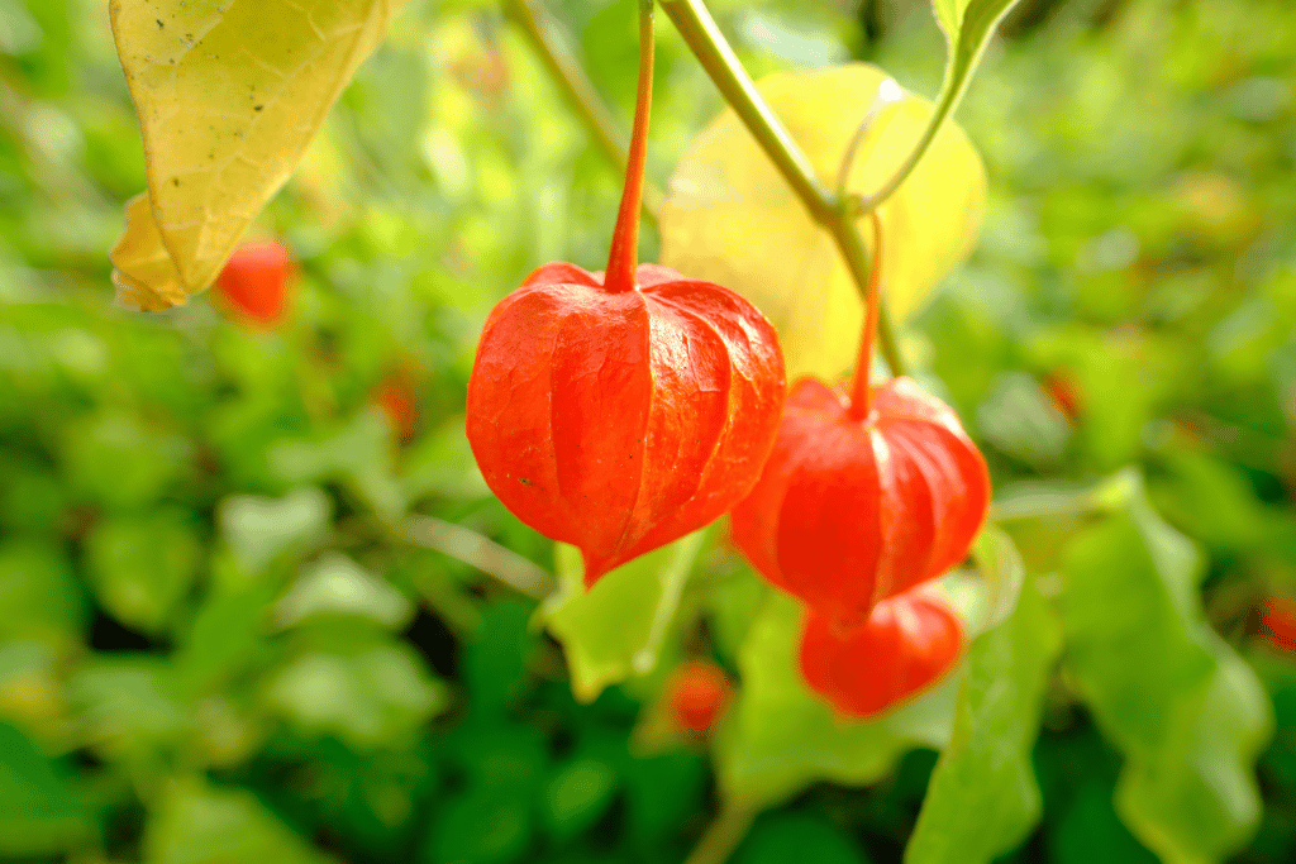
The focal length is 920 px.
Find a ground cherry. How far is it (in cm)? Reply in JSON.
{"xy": [257, 282], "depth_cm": 41.4}
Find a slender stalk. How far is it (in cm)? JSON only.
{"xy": [871, 327], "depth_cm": 16.0}
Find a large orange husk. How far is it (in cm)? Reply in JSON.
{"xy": [624, 407], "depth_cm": 12.5}
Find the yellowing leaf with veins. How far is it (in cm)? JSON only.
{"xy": [786, 239], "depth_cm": 18.7}
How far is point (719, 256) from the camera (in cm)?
18.3
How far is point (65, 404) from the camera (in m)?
0.497
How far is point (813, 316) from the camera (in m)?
0.193
